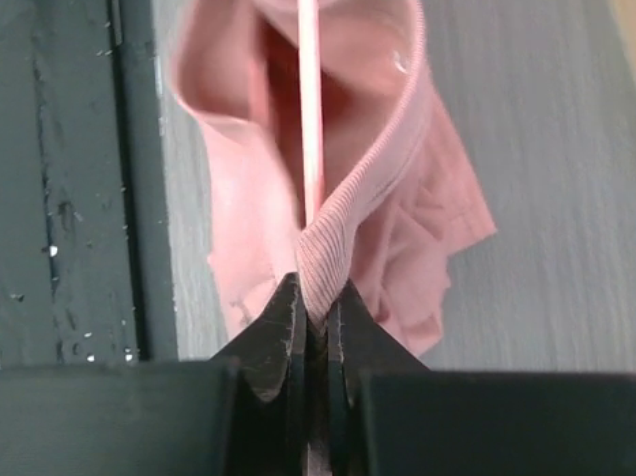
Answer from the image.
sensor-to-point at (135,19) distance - 42.0cm
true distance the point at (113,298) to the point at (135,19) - 22.0cm
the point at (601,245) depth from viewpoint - 39.8cm
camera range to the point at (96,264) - 40.9cm
